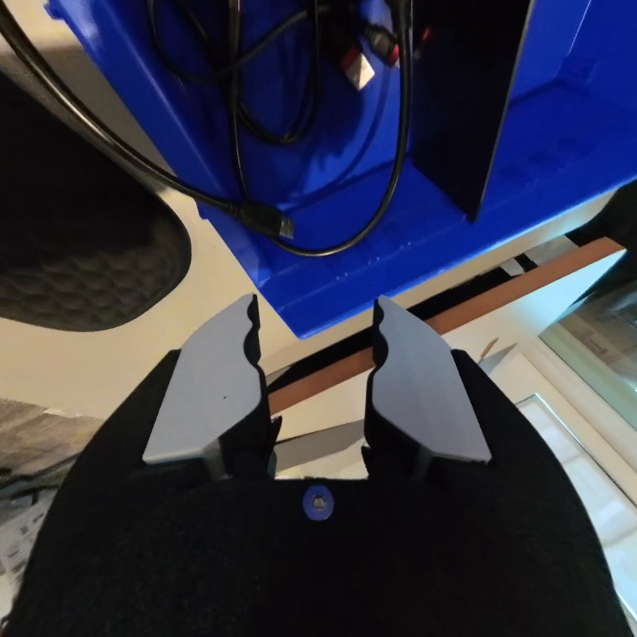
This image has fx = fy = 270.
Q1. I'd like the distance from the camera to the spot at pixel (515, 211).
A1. ~6.7 in

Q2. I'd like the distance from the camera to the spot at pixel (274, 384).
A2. ~17.2 in

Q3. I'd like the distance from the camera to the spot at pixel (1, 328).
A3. ~7.7 in

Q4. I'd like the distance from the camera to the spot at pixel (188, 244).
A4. ~7.5 in

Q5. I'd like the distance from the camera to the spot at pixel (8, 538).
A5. ~66.6 in

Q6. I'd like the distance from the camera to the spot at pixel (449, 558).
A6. ~1.6 in

